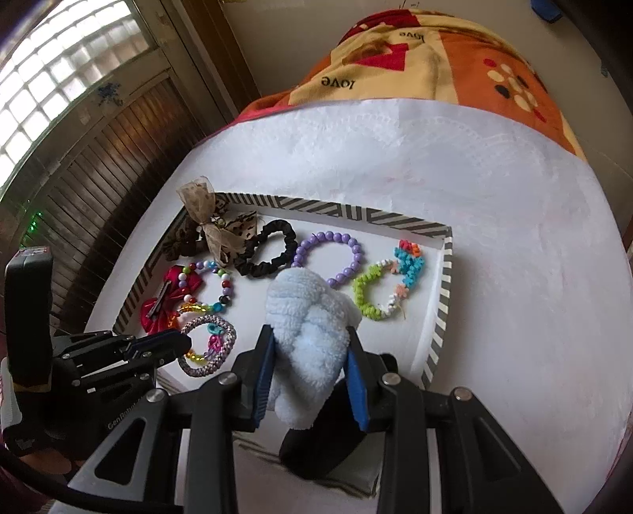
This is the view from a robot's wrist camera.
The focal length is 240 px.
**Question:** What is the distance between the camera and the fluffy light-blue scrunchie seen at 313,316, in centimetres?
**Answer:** Around 11.1 centimetres

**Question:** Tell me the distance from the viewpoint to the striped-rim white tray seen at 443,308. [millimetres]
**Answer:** Around 158 millimetres

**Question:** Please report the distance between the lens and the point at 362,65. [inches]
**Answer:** Around 10.7 inches

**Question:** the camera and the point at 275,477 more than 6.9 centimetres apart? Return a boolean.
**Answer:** True

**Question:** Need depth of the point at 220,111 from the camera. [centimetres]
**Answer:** Around 57.9 centimetres

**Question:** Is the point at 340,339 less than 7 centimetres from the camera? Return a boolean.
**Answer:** False

